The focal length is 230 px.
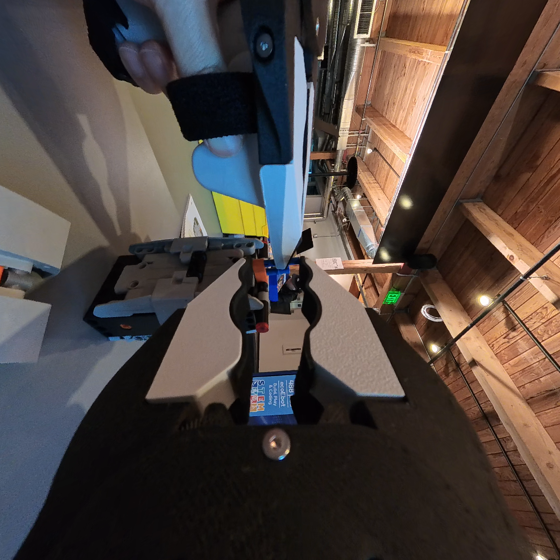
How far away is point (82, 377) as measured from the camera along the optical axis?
0.141 metres

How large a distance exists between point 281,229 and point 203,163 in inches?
2.09

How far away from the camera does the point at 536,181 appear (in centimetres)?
239.8

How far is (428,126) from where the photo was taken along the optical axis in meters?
2.424

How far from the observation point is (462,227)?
3369 mm

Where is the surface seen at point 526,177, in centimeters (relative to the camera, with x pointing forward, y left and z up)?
(249.3, -261.1, 109.1)

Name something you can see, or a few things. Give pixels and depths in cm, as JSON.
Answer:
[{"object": "lit green exit sign", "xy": [391, 297], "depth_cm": 438.2}]

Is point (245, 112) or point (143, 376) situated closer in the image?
point (143, 376)

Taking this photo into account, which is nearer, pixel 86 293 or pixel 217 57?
pixel 217 57

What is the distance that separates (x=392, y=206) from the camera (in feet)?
10.550

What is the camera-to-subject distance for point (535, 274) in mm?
2177

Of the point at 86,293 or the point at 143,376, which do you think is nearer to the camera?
the point at 143,376

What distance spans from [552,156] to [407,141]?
8.533ft

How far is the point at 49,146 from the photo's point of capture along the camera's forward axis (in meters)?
0.127

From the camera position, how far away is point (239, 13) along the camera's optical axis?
0.097m

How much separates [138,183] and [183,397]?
0.212 m

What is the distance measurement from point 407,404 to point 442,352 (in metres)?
3.819

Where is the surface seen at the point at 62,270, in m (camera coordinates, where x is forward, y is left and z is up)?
(0.131, 0.122, 0.005)
